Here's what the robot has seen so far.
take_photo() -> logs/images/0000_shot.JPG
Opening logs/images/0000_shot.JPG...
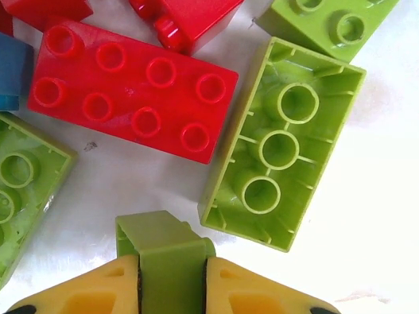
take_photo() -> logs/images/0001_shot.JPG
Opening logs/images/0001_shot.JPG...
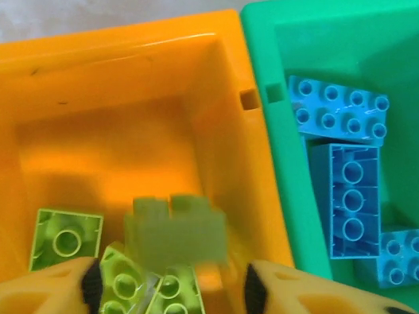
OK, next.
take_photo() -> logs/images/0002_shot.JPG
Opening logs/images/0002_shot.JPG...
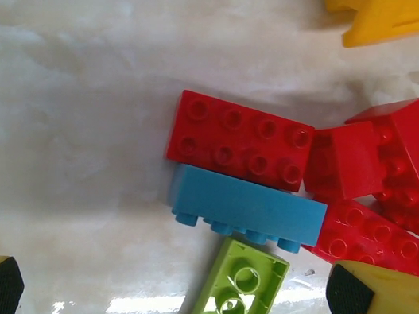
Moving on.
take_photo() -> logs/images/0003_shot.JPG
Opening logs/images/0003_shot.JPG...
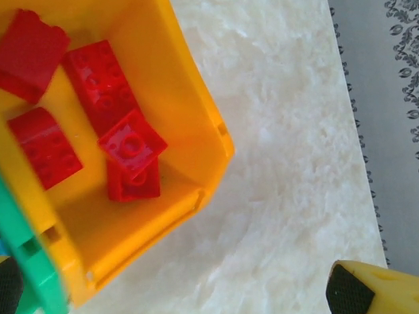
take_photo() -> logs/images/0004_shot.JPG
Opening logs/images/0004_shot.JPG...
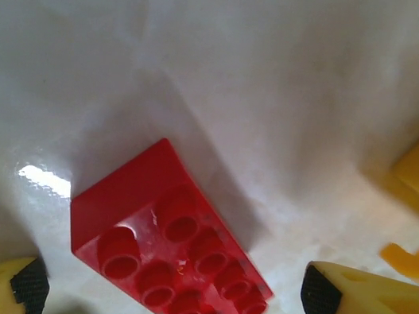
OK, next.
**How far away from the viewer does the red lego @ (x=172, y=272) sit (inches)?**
about 3.1 inches

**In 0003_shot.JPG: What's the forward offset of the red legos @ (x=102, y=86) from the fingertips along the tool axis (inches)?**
about 5.6 inches

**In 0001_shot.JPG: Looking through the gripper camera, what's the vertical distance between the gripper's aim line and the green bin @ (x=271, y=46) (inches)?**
up by 2.3 inches

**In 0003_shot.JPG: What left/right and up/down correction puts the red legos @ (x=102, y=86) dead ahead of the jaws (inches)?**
left by 1.9 inches; up by 1.0 inches

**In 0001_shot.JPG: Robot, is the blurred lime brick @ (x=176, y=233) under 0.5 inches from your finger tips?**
no

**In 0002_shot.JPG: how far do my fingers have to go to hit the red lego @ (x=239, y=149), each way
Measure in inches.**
right by 1.2 inches; up by 0.6 inches; forward by 2.3 inches

